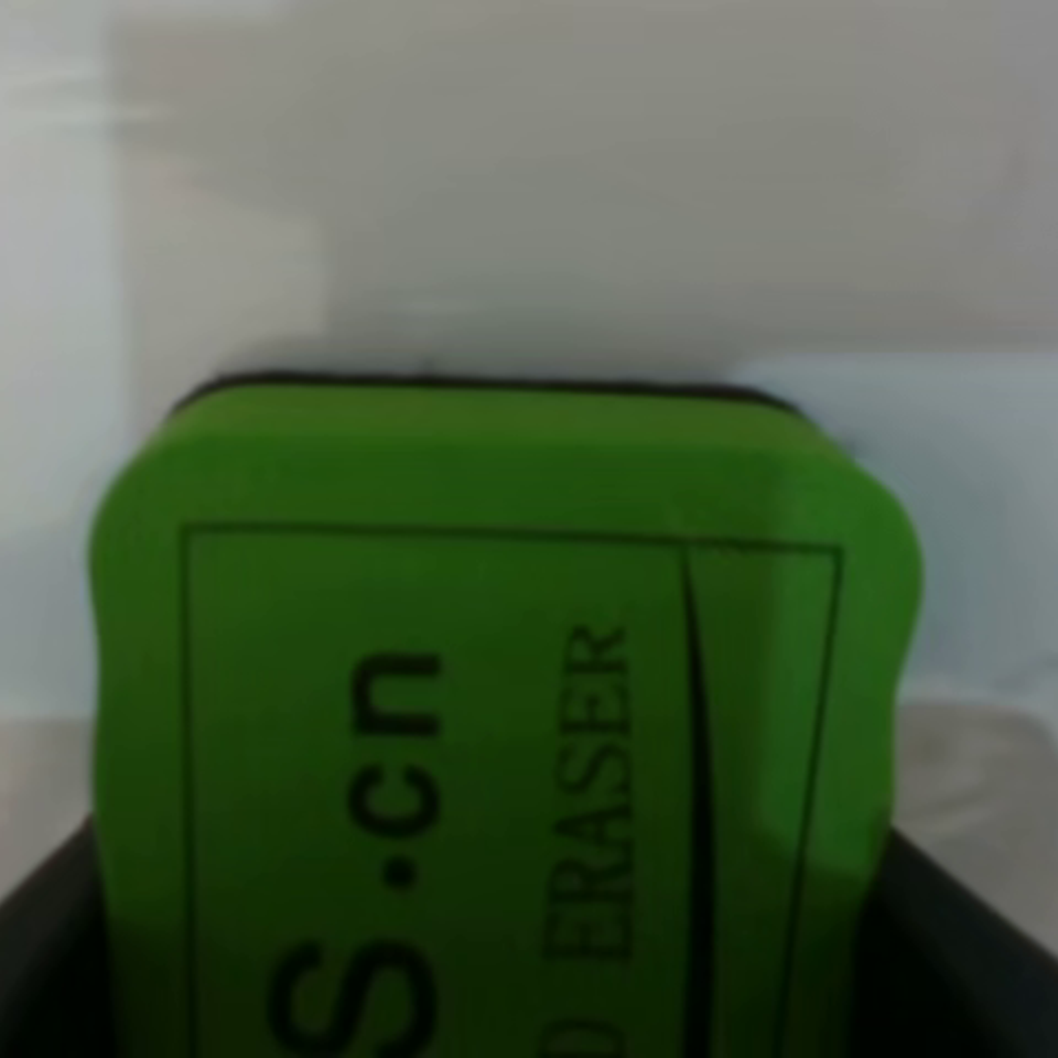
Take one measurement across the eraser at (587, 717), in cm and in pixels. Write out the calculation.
Real span: about 5.5 cm
Opposite edges: (98, 717), (891, 717)
Span in the image = 891 - 98 = 793 px
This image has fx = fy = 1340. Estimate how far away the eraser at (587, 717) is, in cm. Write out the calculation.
Depth = focal length * real span / span in the image = 1340 * 5.5 / 793 = 9.3 cm
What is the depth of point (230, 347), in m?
0.110
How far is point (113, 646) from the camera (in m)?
0.092
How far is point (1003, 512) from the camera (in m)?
0.115
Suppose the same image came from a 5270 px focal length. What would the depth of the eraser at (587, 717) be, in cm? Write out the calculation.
Depth = focal length * real span / span in the image = 5270 * 5.5 / 793 = 36.6 cm
